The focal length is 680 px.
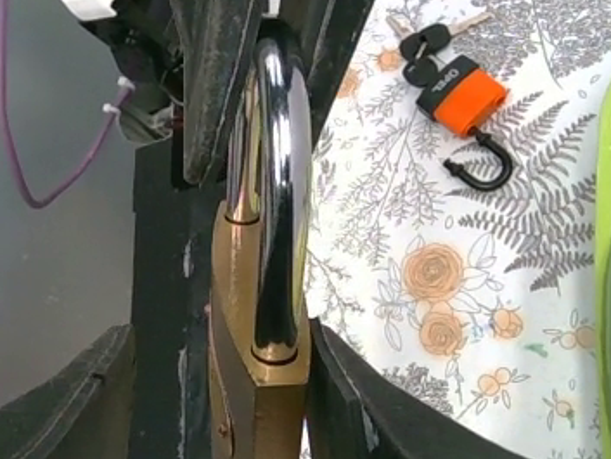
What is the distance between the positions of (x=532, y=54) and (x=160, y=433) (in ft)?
1.23

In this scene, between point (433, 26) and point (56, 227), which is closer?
point (433, 26)

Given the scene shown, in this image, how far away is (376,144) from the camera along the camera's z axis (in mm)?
507

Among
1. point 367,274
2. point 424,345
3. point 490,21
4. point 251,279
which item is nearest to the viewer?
point 251,279

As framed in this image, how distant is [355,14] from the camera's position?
0.11m

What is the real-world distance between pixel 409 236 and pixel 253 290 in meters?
0.35

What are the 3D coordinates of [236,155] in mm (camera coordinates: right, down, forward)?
(-12, -13, 120)

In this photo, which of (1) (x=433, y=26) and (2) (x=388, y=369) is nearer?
(2) (x=388, y=369)

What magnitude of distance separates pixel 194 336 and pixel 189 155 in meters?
0.41

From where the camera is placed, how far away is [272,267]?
10.6 centimetres

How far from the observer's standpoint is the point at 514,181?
454 mm

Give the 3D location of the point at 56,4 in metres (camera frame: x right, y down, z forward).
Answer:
(-0.283, -0.256, 0.751)

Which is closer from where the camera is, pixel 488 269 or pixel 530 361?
pixel 530 361

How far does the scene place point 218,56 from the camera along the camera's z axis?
0.354 feet

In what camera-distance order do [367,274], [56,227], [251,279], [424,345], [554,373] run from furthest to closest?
[56,227] > [367,274] > [424,345] > [554,373] > [251,279]

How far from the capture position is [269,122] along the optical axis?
0.10 meters

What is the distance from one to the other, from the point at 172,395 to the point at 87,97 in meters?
0.33

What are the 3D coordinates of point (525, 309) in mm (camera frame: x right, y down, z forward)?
(130, 48, 423)

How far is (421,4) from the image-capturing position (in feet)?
1.76

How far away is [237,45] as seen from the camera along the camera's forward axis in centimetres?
10.8

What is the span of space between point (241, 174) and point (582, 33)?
416 millimetres

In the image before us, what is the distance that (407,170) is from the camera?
1.605 feet

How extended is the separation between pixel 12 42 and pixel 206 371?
19.54 inches
